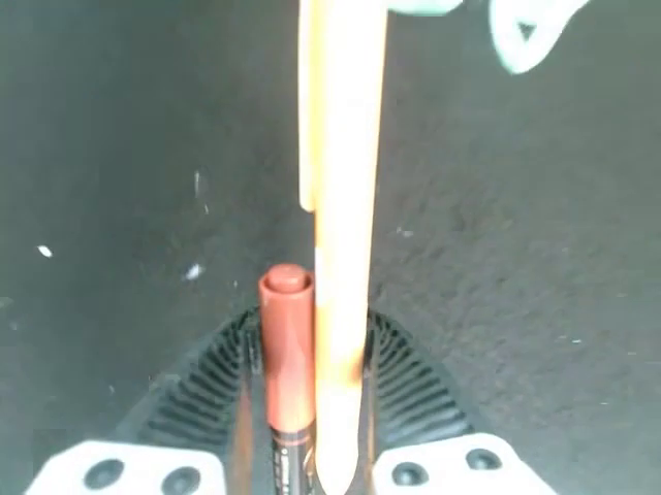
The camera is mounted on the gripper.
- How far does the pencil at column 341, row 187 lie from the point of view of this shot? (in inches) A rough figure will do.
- It's about 4 in away.
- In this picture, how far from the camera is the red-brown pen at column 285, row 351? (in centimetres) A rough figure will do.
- I'd say 12 cm.
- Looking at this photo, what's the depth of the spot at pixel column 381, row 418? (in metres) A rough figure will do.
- The camera is 0.09 m from the spot at pixel column 381, row 418.
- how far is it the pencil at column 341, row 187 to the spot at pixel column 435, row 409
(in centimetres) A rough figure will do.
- Roughly 5 cm in a straight line.
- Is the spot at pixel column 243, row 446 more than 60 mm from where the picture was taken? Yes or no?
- Yes
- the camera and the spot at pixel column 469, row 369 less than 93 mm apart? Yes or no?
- No
